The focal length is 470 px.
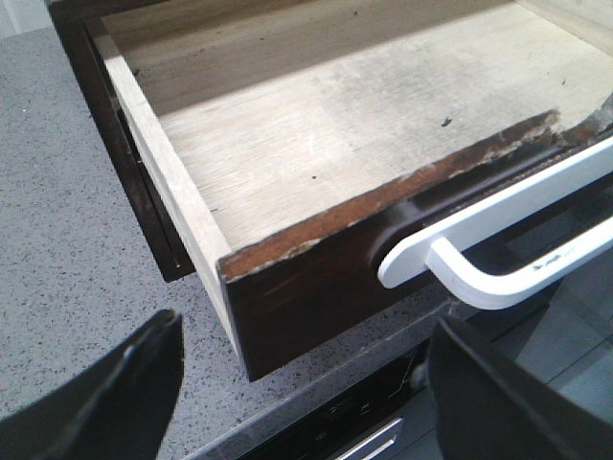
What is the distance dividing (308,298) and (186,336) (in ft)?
0.636

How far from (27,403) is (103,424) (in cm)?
28.7

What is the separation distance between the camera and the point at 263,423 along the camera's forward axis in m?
0.299

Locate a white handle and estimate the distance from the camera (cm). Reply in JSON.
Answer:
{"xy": [504, 287], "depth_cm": 16.2}

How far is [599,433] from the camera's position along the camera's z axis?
6.8 centimetres

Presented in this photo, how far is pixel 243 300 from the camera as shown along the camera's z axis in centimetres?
14.5

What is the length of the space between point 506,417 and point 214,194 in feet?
0.666

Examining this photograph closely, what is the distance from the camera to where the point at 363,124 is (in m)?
0.293

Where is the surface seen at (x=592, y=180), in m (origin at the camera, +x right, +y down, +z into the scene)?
(0.129, -0.014, 0.216)

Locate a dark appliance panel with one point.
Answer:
[383, 422]

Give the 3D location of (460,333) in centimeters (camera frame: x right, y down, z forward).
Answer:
(3.2, 2.6, 10.0)

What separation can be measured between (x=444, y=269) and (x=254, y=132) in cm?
16.1

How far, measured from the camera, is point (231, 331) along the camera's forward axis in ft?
0.552

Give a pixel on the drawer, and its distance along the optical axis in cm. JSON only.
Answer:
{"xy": [316, 288], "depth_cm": 16.2}

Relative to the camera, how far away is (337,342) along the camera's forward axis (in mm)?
322

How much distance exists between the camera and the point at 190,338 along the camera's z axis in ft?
1.075

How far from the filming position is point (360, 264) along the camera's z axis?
0.543 ft

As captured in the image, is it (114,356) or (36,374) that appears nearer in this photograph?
(114,356)

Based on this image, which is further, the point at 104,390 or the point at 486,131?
the point at 486,131

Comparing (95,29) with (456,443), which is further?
(95,29)
